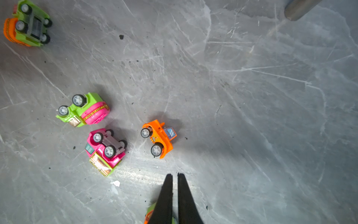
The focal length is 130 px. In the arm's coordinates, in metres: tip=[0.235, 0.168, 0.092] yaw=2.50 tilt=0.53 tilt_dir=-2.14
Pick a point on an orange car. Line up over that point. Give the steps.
Orange car: at (158, 137)
Going straight down, the gripper lands at: (176, 150)
Offset right in the picture ≈ -0.020 m
Offset up in the picture ≈ 0.021 m
Picture right, in the arm's axes = (cos(yaw), sin(yaw)) = (cos(2.50), sin(2.50)) = (-0.801, 0.598)
Picture up, in the arm's axes = (-sin(yaw), cos(yaw)) = (-0.598, -0.801)
Move = offset right · picture right + offset up · picture up = -0.020 · (-0.801, 0.598) + 0.021 · (-0.598, -0.801) = (0.003, -0.029) m
New position = tip + move = (0.235, 0.168) + (0.003, -0.029) = (0.238, 0.139) m
Distance to move = √(0.003² + (-0.029)²) = 0.029 m
Lined up to begin with (within 0.02 m)? 0.029 ≥ 0.02, so no
